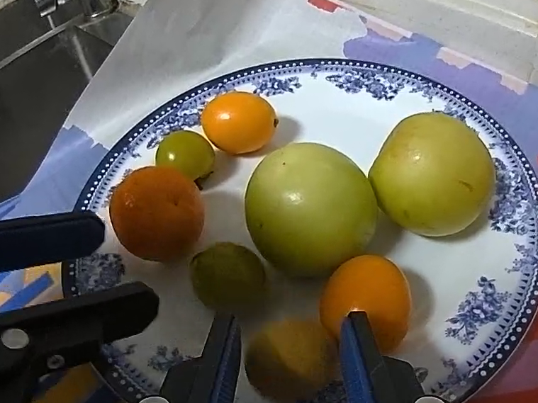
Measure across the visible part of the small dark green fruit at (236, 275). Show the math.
Real size ≈ 2.7 cm
Opposite edges: (192, 283), (266, 270)
Size in the image = √((266 − 192)² + (283 − 270)²) = 75 px
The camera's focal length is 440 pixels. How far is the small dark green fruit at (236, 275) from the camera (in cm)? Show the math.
Distance from the camera = focal length × real size / size in the image = 440 × 2.7 / 75 = 15.8 cm
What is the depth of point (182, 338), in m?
0.157
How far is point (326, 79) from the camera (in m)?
0.253
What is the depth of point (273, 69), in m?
0.263
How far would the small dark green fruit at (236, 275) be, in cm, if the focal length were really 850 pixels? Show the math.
Distance from the camera = focal length × real size / size in the image = 850 × 2.7 / 75 = 30.6 cm
